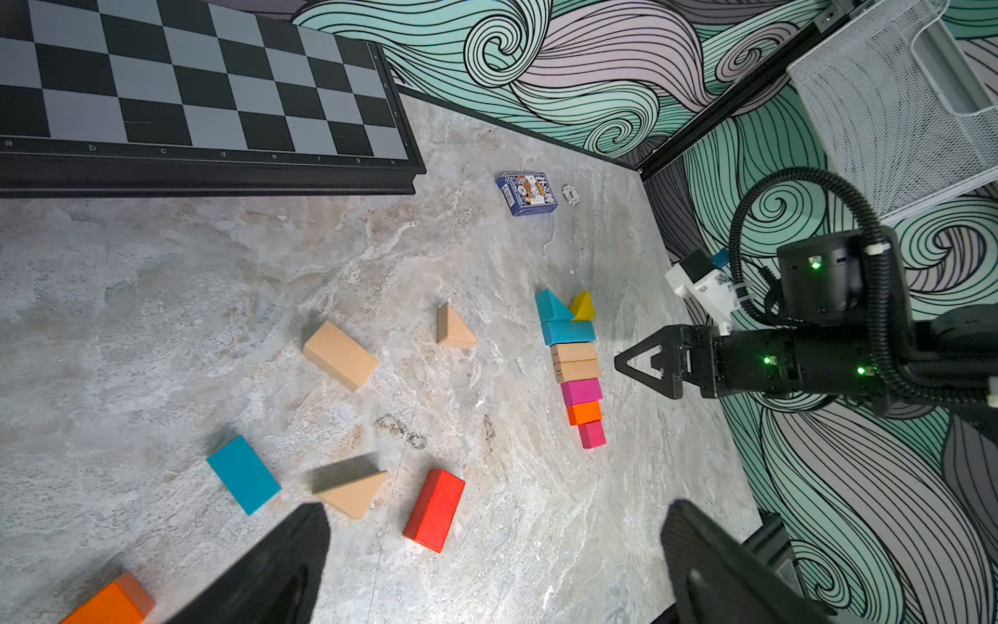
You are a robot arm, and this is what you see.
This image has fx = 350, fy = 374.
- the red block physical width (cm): 4
